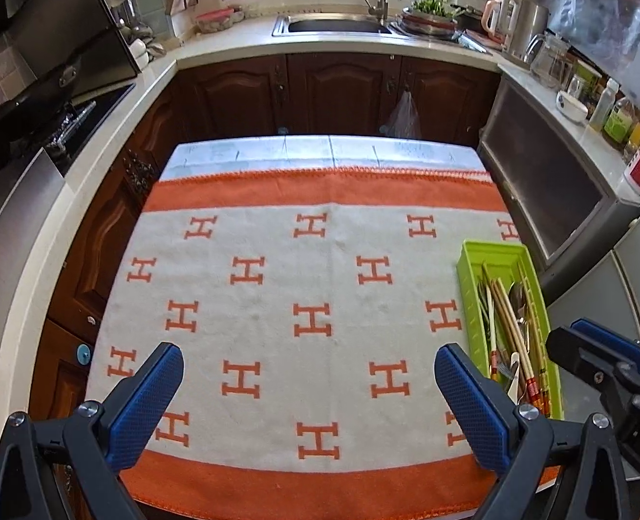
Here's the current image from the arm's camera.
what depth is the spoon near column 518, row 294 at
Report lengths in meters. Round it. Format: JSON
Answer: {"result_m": 0.35}
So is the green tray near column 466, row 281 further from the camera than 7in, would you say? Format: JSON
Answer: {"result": true}
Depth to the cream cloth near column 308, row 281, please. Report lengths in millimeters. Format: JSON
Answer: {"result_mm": 400}
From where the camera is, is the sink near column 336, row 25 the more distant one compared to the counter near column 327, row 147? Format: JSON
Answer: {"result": true}
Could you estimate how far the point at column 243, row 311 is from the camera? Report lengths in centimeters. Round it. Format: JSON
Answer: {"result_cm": 38}
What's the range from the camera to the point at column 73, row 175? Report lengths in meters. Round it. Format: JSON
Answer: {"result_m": 0.40}
